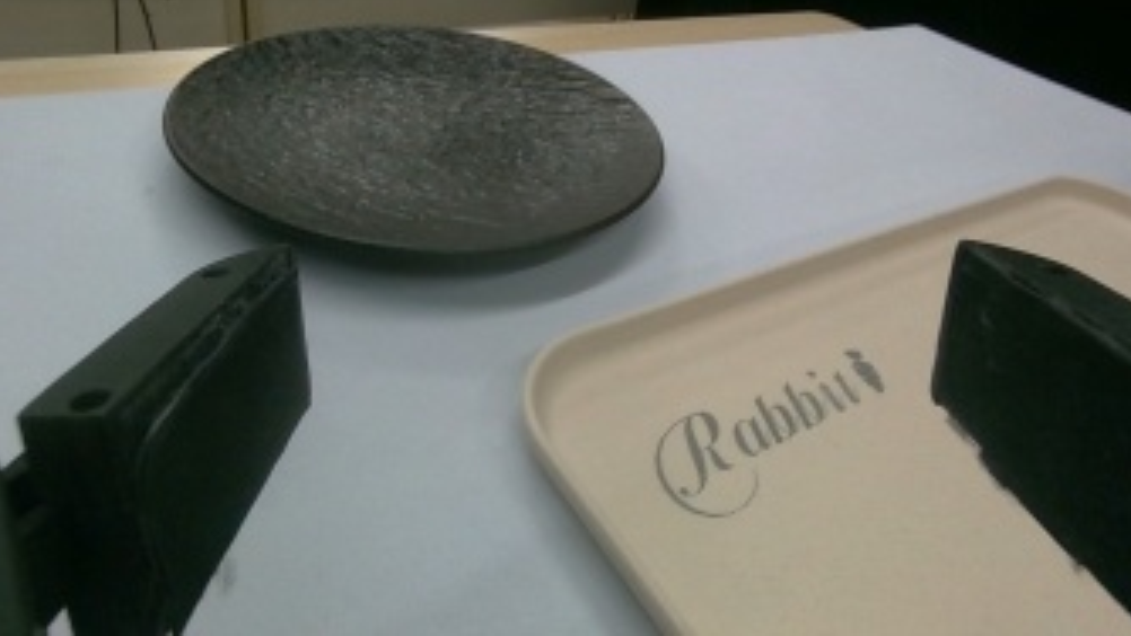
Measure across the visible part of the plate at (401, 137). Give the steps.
Actual size ≈ 20.3 cm
Opposite edges: (167, 140), (658, 140)
Apparent size = 658 - 167 = 491 px
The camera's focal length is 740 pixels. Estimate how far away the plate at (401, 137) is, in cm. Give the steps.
Depth = focal length · actual size / apparent size = 740 · 20.3 / 491 = 30.6 cm
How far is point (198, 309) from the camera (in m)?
0.07
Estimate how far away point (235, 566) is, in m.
0.17
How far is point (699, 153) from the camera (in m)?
0.38
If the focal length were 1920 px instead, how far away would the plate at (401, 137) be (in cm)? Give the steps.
Depth = focal length · actual size / apparent size = 1920 · 20.3 / 491 = 79.4 cm
